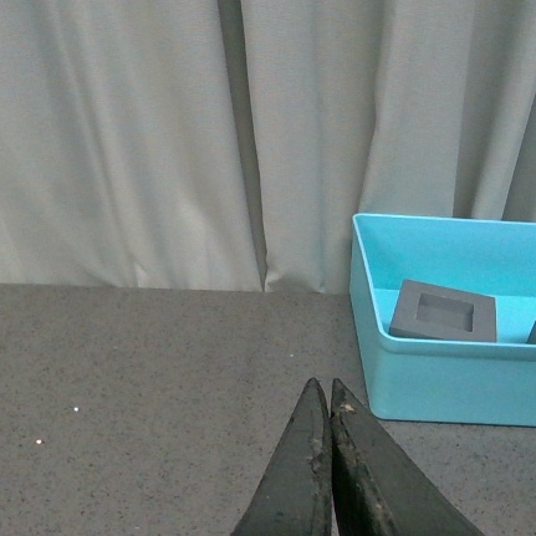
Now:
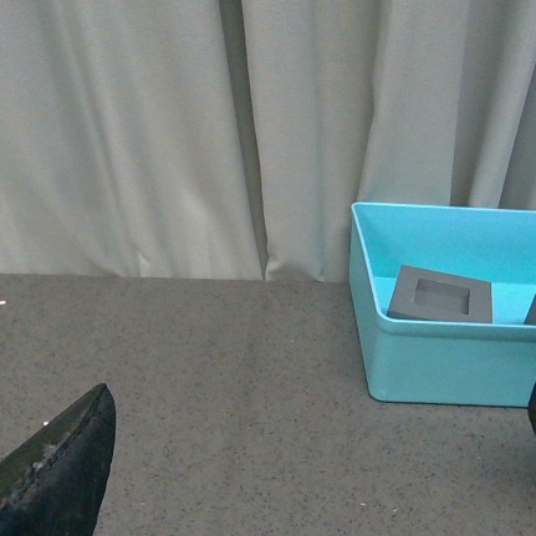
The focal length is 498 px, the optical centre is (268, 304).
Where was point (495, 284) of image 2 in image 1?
[499, 298]
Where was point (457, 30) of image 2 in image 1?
[461, 40]
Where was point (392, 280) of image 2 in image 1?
[394, 293]
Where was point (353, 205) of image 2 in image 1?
[355, 217]
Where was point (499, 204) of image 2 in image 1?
[503, 216]
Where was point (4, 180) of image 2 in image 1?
out of view
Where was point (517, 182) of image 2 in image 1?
[522, 193]
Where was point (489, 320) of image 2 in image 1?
[493, 338]
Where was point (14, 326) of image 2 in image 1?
[8, 338]
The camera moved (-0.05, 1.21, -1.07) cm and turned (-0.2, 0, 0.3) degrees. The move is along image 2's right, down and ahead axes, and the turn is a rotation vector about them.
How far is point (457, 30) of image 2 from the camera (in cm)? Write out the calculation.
Same point in image 1: (461, 40)
Lens distortion: small
Without the rotation = (461, 40) rotated by (0.2, 0, -0.3) degrees = (460, 37)
Shift in y = 37 - 30 = 7 px, too small to triangulate
Depth ≈ 48.3 cm
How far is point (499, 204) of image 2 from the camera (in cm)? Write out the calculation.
Same point in image 1: (503, 216)
Lens distortion: small
Without the rotation = (503, 216) rotated by (0.2, 0, -0.3) degrees = (503, 213)
Shift in y = 213 - 204 = 9 px, too small to triangulate
Depth ≈ 61.5 cm
